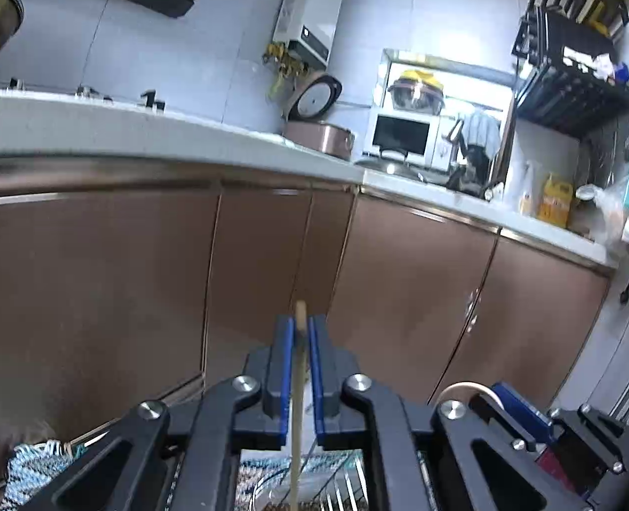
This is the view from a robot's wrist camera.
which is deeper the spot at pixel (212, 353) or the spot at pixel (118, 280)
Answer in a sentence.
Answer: The spot at pixel (212, 353) is more distant.
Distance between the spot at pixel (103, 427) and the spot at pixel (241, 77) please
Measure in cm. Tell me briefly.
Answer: 120.4 cm or so.
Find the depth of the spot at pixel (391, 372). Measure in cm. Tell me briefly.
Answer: Depth: 96.6 cm.
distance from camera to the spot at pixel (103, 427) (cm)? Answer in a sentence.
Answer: It's 28.0 cm away.
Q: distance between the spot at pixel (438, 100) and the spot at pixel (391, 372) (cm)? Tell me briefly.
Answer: Estimated: 122.3 cm.
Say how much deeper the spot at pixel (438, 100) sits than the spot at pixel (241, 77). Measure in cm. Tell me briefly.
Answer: Approximately 21.2 cm.
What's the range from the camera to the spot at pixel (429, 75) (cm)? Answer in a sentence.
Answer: The spot at pixel (429, 75) sits about 119.9 cm away.
